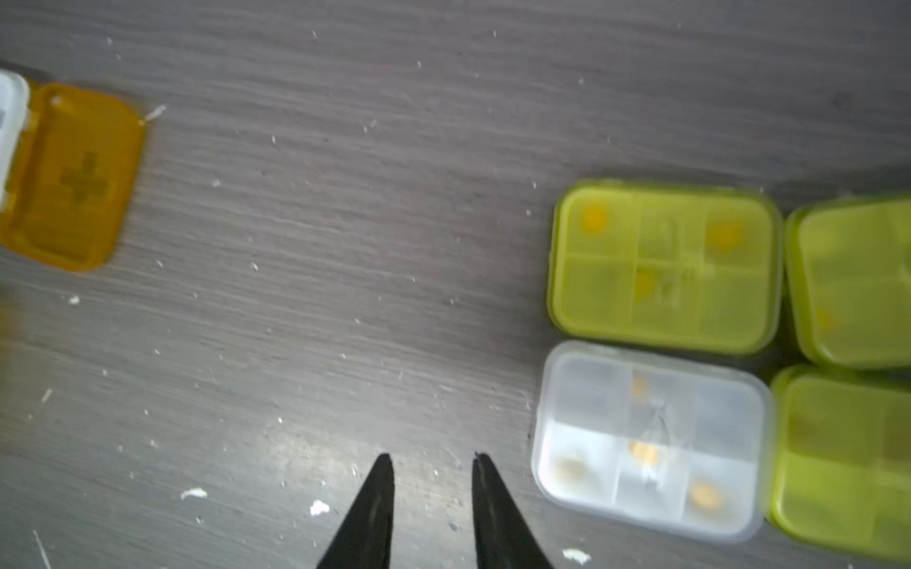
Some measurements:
So is the lid located at (653, 429) left of the fingers, or right of them? Tell me briefly. Right, that's it.
Advance the TCP 1.7 cm along its approach direction: would it remain short of the lid located at (653, 429)? Yes
